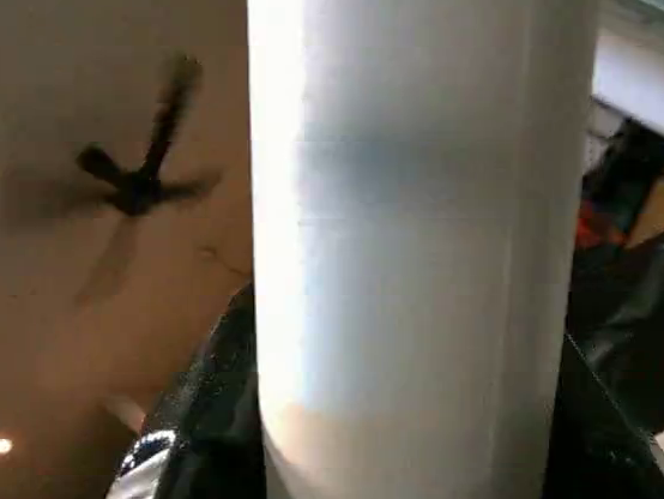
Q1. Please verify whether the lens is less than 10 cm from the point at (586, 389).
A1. yes

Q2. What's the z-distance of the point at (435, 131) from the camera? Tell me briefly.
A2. The camera is 4.8 cm from the point at (435, 131).

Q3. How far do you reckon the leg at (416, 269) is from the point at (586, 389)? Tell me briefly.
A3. They're about 3.2 cm apart.

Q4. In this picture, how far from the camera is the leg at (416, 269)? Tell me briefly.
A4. About 5.0 cm.

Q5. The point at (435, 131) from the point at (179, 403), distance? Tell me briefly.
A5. Around 4.5 cm.

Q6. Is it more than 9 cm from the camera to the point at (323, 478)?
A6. no

